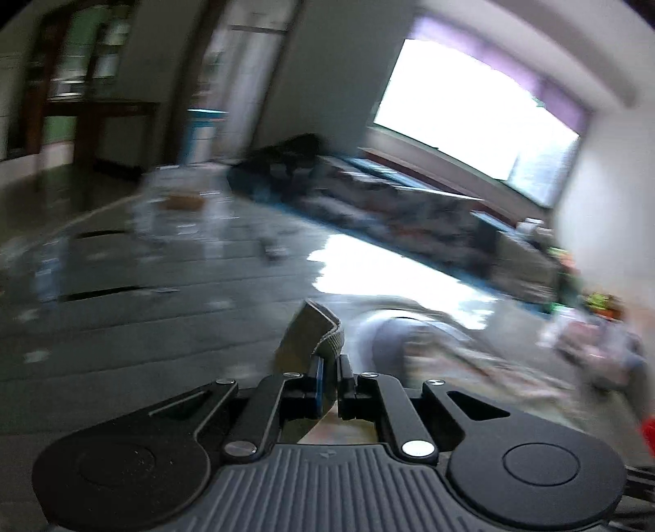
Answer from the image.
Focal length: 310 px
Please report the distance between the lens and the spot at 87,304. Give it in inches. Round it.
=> ~9 inches
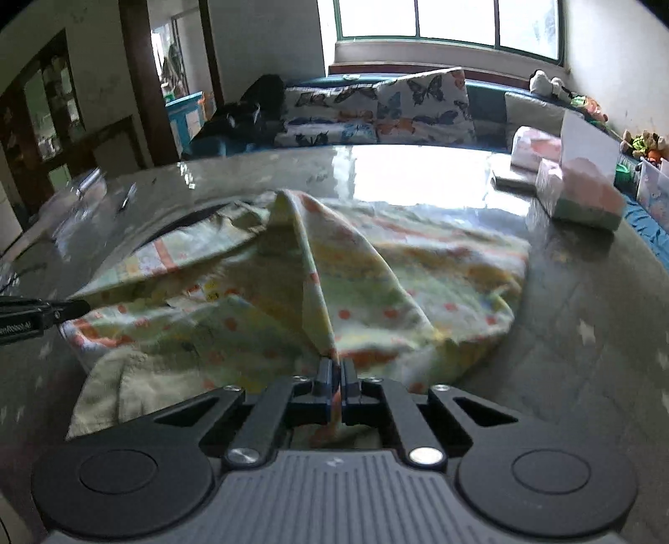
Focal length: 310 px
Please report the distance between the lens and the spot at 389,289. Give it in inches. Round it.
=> ~8 inches
